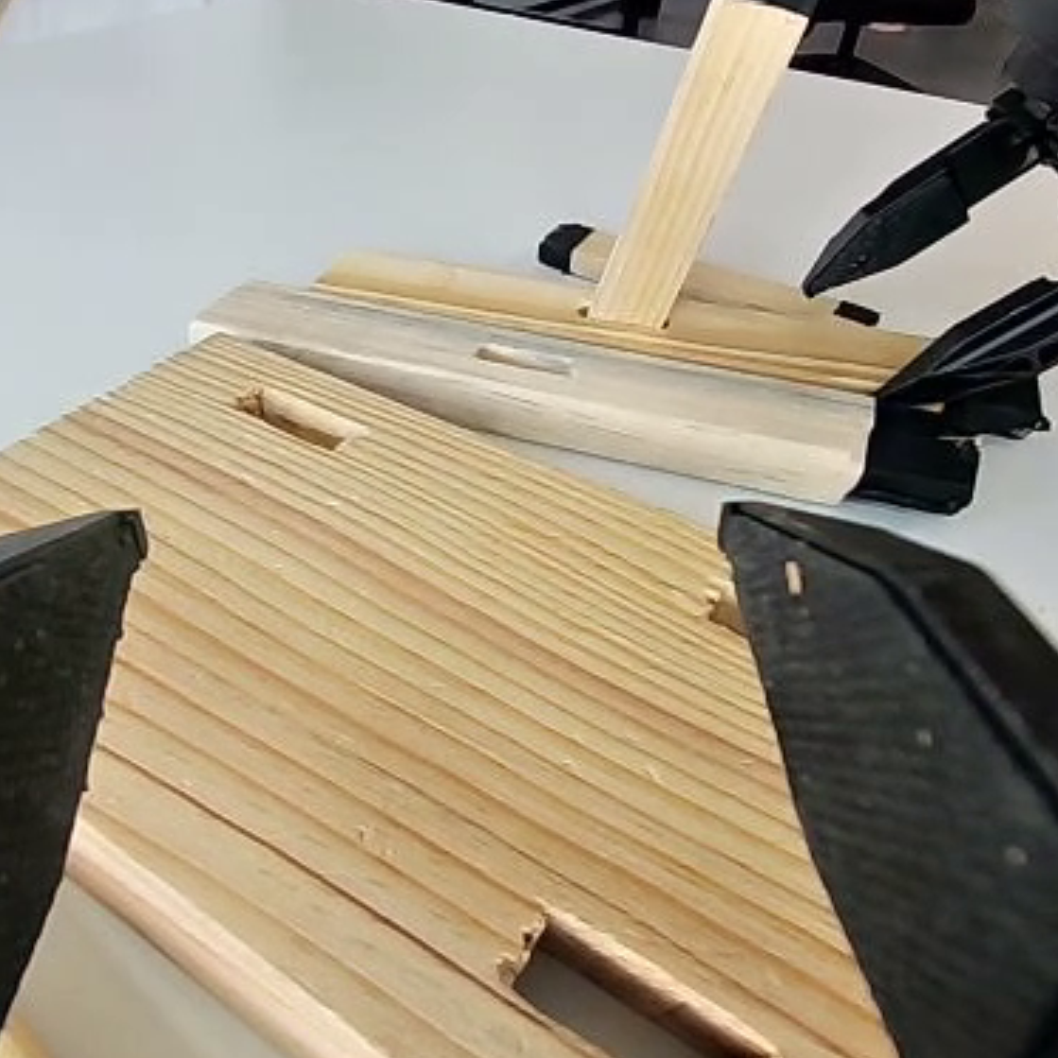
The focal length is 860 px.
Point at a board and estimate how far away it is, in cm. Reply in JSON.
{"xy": [438, 730], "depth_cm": 16.4}
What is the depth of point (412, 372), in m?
0.274
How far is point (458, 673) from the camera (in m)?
0.175
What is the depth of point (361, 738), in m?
0.162
